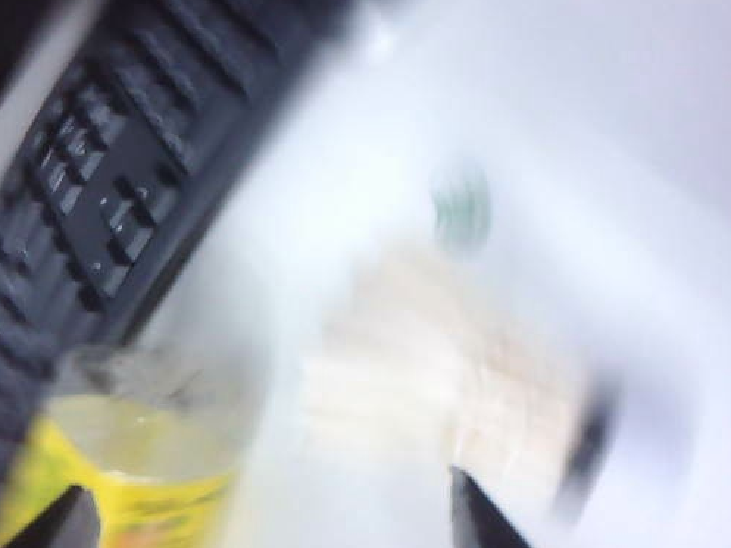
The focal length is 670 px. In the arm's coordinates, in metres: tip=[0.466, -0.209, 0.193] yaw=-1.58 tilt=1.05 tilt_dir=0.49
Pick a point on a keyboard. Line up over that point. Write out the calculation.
Keyboard: at (102, 199)
Going straight down, the gripper lands at: (556, 498)
Gap right in the image ≈ -0.165 m
Gap up in the image ≈ 0.109 m
Image right, in the arm's axes = (cos(yaw), sin(yaw)) = (cos(-1.58), sin(-1.58)) = (-0.009, -1.000)
Image up, in the arm's axes = (-sin(yaw), cos(yaw)) = (1.000, -0.009)
Move = gap right × image right + gap up × image up = -0.165 × (-0.009, -1.000) + 0.109 × (1.000, -0.009) = (0.110, 0.164) m
New position = tip + move = (0.466, -0.209) + (0.110, 0.164) = (0.576, -0.045) m
Distance to move = √(0.110² + 0.164²) = 0.197 m
Already lined up (within 0.02 m)? 0.197 ≥ 0.02, so no
